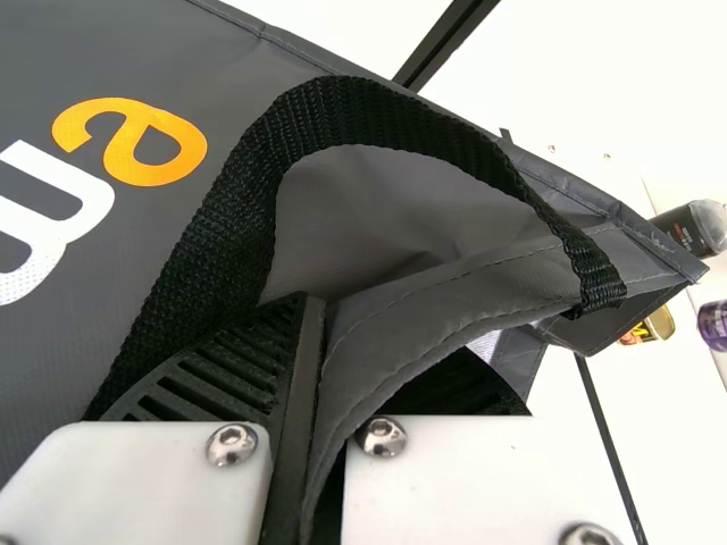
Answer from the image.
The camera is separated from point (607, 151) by 67.7 cm.
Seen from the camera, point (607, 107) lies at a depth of 57.7 cm.
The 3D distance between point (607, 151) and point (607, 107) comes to 11.8 cm.
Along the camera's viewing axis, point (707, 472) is 52.6 cm out.
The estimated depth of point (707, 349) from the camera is 62.2 cm.
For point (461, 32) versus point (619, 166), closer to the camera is point (461, 32).
